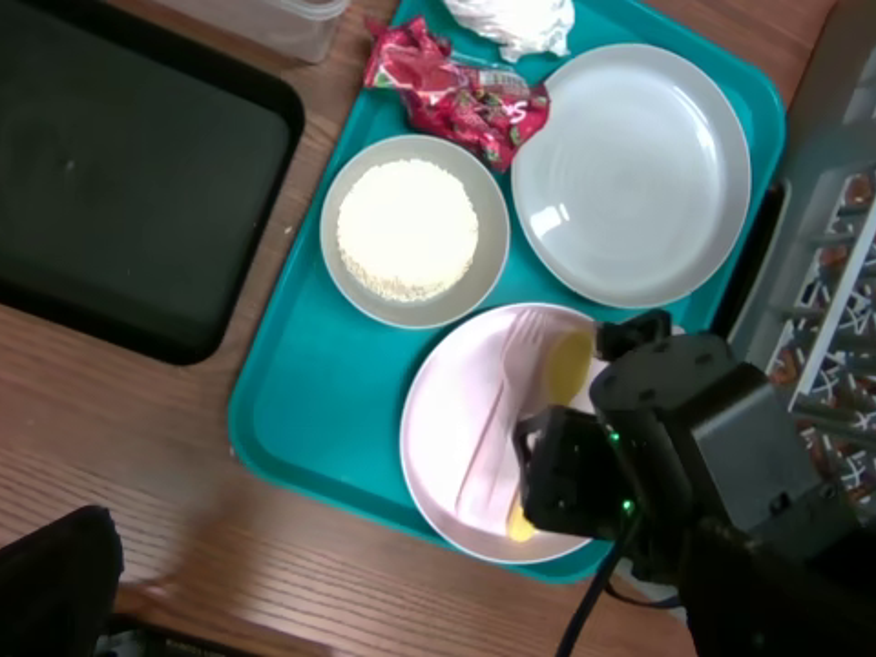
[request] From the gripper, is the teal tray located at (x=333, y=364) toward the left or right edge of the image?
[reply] Left.
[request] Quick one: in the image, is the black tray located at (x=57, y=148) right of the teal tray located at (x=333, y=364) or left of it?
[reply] Left.
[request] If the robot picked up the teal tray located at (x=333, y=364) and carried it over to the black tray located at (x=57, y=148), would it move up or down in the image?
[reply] Up.
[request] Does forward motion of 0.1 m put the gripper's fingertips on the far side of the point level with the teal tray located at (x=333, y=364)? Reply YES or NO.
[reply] NO.
